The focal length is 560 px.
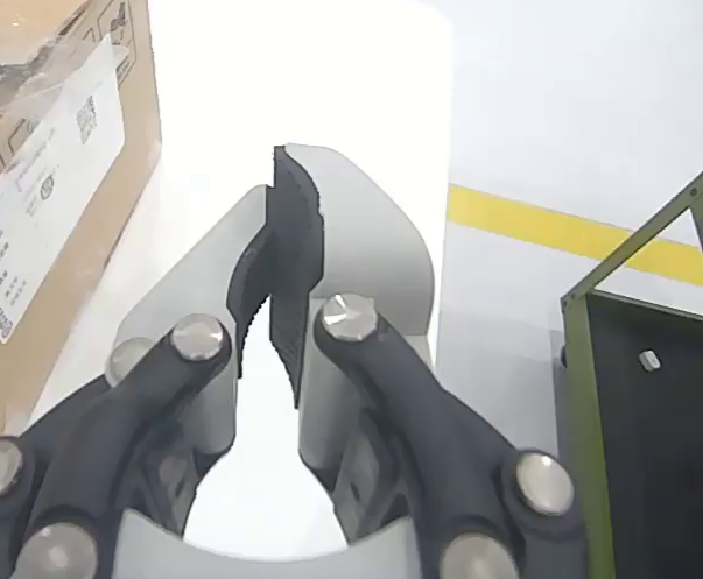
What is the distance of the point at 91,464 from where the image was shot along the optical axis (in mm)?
68

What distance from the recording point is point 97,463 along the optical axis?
6.8cm

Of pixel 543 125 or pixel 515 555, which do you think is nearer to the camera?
pixel 515 555

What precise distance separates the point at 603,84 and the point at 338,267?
171.5 cm

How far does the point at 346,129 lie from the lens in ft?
1.42

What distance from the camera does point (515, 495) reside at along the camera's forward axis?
7.6 centimetres

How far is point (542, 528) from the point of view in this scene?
0.243 ft

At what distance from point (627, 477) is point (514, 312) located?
13.00 inches

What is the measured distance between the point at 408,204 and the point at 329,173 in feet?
1.00

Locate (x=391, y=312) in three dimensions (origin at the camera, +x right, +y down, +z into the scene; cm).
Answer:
(0.6, 0.4, 10.0)

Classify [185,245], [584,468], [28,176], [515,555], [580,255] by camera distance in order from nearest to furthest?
[515,555] < [28,176] < [185,245] < [584,468] < [580,255]

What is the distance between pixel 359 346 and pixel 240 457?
0.24 m

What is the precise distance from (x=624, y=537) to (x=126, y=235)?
787mm

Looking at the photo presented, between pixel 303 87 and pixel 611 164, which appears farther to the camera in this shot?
pixel 611 164

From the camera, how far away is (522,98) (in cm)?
145.2

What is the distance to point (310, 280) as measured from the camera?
103 mm

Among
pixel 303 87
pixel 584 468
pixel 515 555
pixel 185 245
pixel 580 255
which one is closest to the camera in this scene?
pixel 515 555

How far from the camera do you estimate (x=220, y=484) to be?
29.7 centimetres

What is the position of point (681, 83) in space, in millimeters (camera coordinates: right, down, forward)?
(975, -602, 1633)

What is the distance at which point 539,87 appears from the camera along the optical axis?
1.49 metres

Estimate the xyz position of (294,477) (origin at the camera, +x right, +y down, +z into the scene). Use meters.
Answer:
(-0.031, 0.096, 0.307)

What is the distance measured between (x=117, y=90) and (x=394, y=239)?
227 mm

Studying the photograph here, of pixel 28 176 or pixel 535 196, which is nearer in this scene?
pixel 28 176
